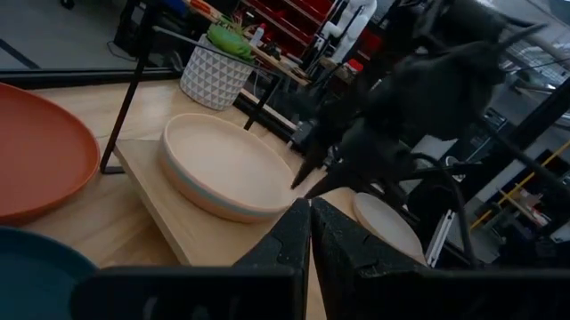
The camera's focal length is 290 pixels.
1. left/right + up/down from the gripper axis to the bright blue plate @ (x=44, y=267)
Move the gripper 19.7 centimeters left and 9.5 centimeters down.
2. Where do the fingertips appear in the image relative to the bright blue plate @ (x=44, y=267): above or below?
The fingertips appear above the bright blue plate @ (x=44, y=267) in the image.
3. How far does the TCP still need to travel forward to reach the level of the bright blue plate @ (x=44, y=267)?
I'd say 8.2 centimeters.
